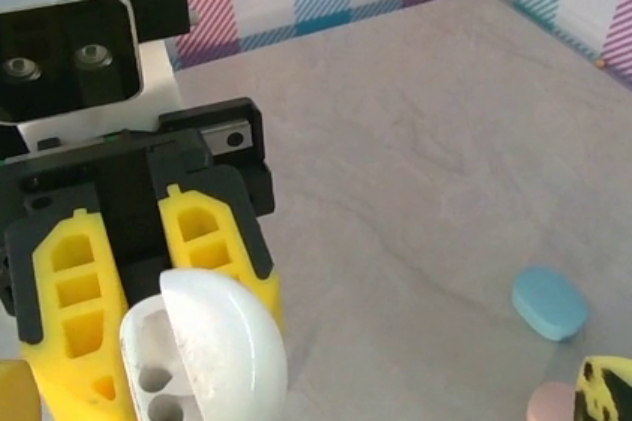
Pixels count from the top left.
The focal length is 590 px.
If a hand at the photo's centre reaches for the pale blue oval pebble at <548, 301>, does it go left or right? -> right
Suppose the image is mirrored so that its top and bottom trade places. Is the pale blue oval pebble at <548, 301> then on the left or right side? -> right
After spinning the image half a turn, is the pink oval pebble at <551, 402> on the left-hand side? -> yes
